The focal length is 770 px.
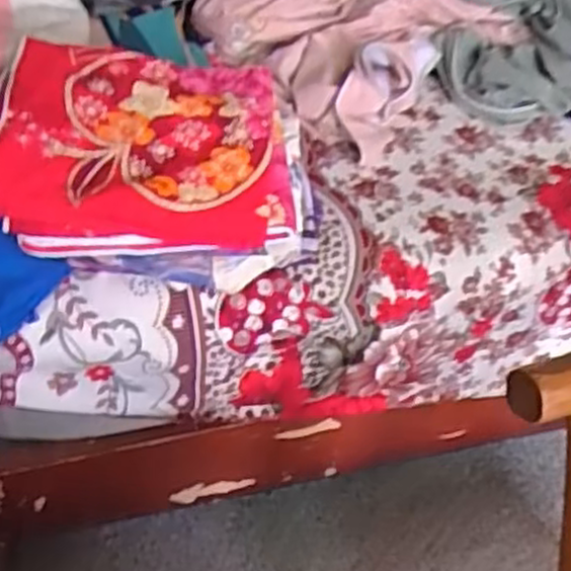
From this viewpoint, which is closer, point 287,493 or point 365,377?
point 365,377

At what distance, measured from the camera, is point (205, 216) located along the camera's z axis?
56.6cm

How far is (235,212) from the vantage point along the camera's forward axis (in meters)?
0.57

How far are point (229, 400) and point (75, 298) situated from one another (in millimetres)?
179

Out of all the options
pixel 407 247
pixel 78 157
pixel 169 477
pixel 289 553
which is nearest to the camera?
pixel 78 157

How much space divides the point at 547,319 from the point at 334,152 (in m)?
0.27

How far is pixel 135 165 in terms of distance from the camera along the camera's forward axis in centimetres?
57.5

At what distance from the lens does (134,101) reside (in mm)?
604

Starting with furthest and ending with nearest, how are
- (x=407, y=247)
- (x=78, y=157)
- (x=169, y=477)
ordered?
(x=169, y=477) → (x=407, y=247) → (x=78, y=157)

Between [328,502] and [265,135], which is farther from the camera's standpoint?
[328,502]

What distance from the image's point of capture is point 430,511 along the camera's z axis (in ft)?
3.40

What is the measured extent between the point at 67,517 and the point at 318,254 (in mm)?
382

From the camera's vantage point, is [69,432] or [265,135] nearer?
[265,135]

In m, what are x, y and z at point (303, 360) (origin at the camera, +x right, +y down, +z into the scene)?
(0.016, 0.069, 0.696)

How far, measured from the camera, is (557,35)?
82.8cm

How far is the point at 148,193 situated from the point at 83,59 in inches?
5.26

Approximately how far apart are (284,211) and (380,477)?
0.58m

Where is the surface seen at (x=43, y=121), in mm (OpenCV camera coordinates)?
(-181, -122, 575)

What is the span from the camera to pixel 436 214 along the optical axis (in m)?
0.72

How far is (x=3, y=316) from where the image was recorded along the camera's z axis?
0.55m

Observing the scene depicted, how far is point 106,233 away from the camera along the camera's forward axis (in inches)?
22.48

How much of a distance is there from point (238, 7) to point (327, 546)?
653 mm

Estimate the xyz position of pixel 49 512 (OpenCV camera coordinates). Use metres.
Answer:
(-0.240, 0.231, 0.756)
